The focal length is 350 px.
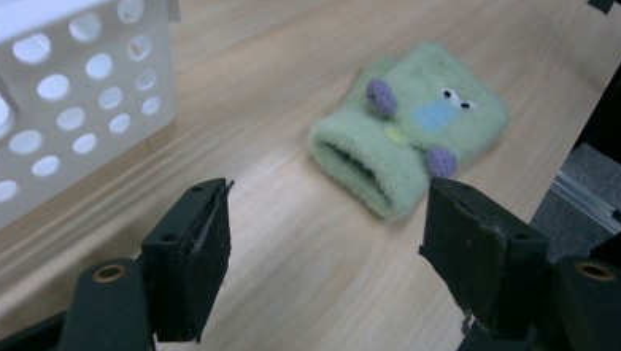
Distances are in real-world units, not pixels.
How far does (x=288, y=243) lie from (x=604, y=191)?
1.303m

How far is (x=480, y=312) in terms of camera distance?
75 millimetres

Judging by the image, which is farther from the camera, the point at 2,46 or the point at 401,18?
the point at 401,18

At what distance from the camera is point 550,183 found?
203 mm

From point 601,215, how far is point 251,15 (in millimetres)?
1217

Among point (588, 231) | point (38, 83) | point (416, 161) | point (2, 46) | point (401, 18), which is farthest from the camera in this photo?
point (588, 231)

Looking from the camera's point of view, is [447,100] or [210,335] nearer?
[210,335]

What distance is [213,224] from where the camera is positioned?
81 millimetres

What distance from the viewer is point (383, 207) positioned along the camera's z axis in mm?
161

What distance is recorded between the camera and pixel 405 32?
252 millimetres

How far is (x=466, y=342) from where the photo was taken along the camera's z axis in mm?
148

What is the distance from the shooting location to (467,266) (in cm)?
8.0

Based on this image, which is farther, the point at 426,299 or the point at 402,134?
the point at 402,134

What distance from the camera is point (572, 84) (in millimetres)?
262

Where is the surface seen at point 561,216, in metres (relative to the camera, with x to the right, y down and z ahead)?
(0.712, 0.117, 0.990)

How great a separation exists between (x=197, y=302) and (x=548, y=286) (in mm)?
69

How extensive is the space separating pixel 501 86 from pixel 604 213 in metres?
1.091

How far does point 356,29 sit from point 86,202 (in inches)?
7.75

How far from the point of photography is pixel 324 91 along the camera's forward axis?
0.202 metres

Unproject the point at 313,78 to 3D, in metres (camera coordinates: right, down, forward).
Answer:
(0.002, -0.058, 0.206)

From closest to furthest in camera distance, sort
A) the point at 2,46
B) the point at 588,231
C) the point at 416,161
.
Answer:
the point at 2,46 < the point at 416,161 < the point at 588,231

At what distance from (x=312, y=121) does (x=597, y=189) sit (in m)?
1.253

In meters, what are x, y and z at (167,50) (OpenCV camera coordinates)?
(-0.054, -0.047, 0.128)
